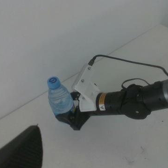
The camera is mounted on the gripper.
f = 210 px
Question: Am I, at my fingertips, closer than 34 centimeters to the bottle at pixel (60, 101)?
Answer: no

